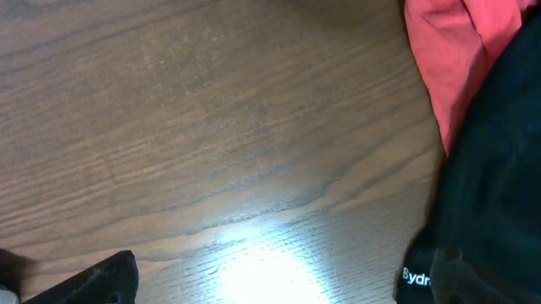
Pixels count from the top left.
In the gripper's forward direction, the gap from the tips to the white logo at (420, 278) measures 11.7 cm.
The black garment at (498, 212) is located 21.9 cm from the end effector's fingertips.
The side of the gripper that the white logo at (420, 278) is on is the right.
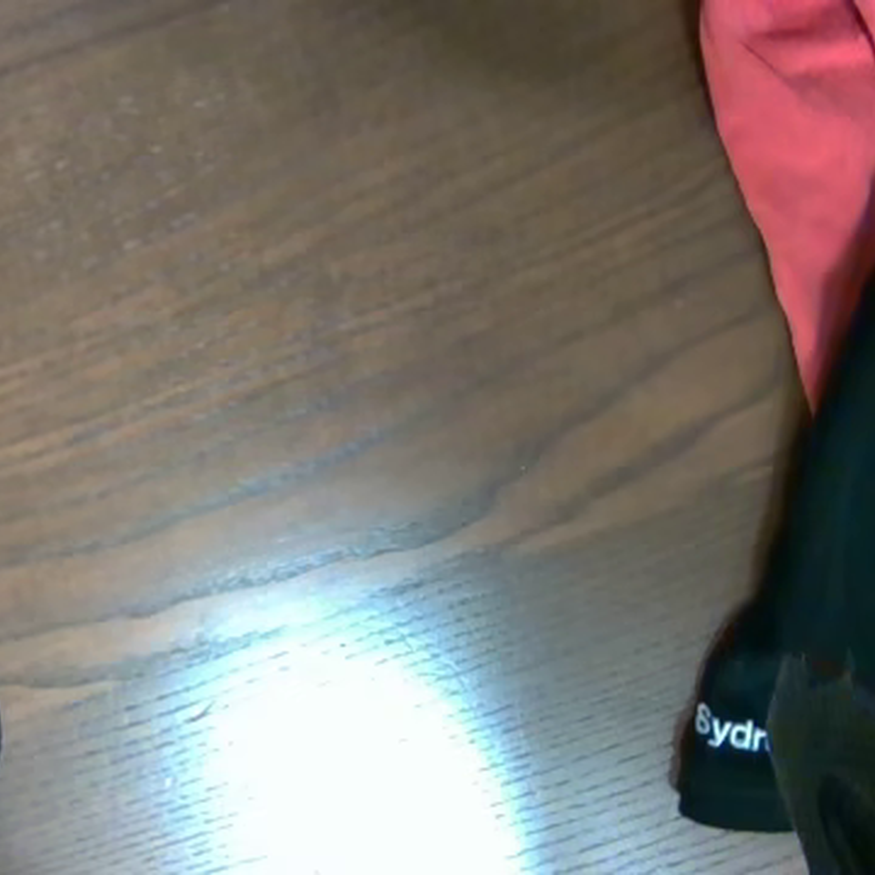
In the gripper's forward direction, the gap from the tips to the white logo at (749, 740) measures 11.8 cm.
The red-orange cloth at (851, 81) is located 23.5 cm from the end effector's fingertips.
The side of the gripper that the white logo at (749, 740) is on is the right.
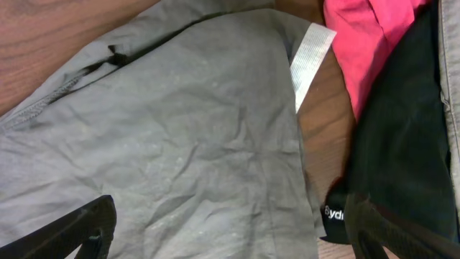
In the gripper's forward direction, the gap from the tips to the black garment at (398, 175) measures 12.8 cm.
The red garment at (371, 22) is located 23.8 cm from the end effector's fingertips.
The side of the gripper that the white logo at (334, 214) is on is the right.
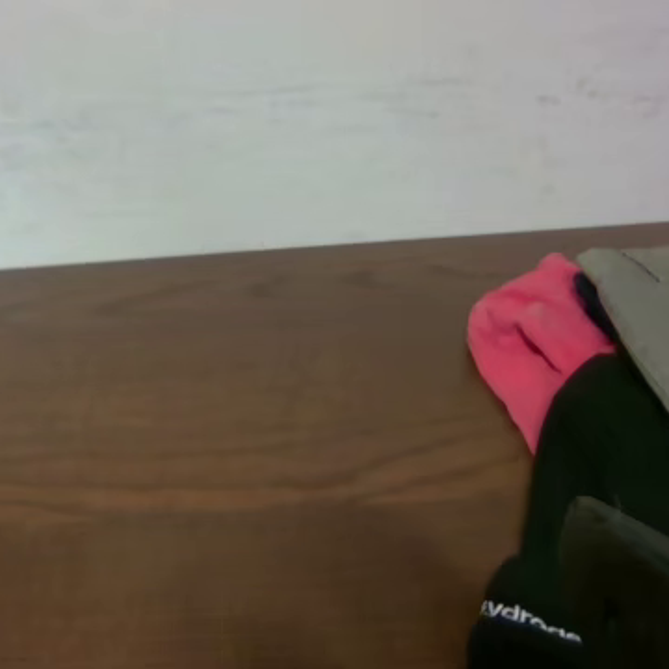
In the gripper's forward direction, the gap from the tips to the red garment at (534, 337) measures 31.3 cm.
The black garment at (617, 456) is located 28.7 cm from the end effector's fingertips.
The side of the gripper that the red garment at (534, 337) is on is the right.
